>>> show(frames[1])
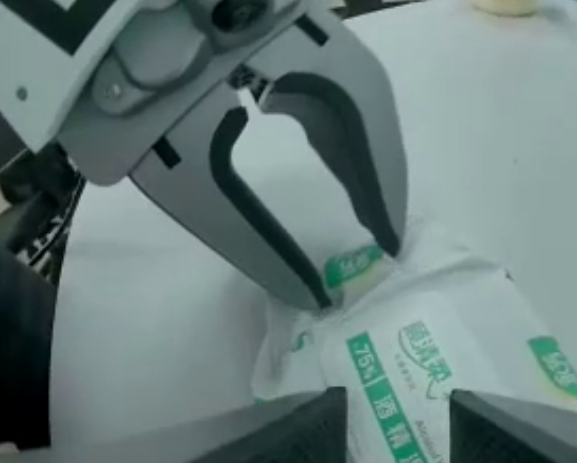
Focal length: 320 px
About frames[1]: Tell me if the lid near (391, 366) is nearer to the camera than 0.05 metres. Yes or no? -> No
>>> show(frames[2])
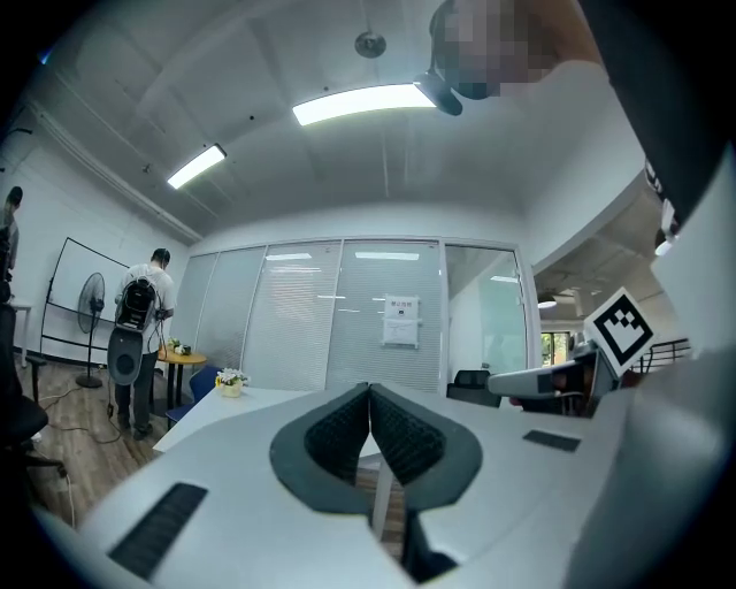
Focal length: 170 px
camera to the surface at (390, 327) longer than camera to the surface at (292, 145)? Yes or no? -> No
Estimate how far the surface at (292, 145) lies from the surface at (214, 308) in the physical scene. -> 3.131 metres
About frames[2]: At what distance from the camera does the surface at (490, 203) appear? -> 1.975 metres
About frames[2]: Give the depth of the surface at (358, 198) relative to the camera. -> 2.375 metres
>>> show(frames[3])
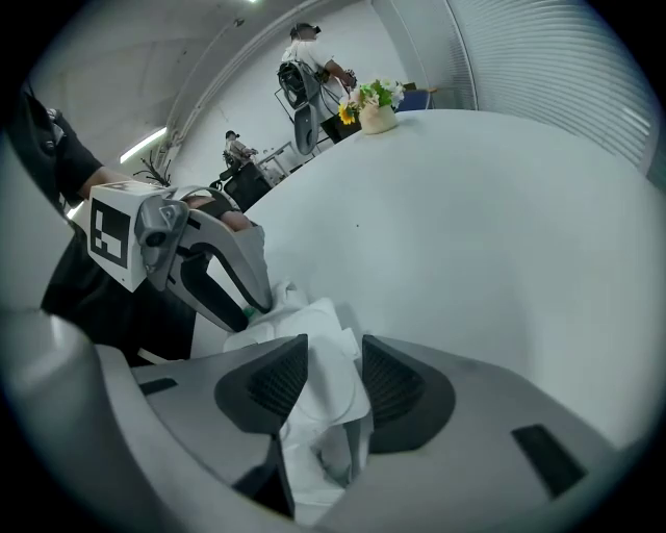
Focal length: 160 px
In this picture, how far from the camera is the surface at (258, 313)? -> 0.156 metres
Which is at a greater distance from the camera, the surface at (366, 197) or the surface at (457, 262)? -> The surface at (366, 197)
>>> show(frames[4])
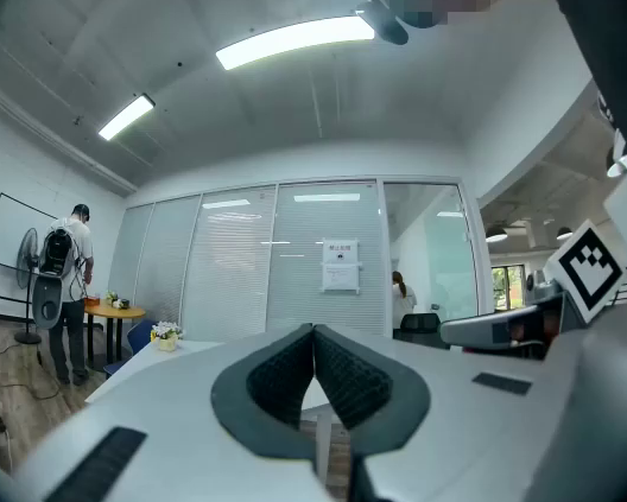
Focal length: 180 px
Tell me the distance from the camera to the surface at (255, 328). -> 1.859 metres
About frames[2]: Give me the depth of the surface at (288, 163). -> 2.532 metres
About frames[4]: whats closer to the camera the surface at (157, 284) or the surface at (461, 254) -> The surface at (461, 254)
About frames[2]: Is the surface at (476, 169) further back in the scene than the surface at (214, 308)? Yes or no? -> No
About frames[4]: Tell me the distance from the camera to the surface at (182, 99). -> 2.041 metres
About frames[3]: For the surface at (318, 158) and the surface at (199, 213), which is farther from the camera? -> The surface at (318, 158)
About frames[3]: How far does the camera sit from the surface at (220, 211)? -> 0.125 metres
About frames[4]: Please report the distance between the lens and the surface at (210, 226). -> 2.287 metres
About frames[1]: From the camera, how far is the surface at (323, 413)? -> 0.101 metres
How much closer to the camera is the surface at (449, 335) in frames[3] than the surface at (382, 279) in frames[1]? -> 0.052 metres
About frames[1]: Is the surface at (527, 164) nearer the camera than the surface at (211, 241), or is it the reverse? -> The surface at (211, 241)
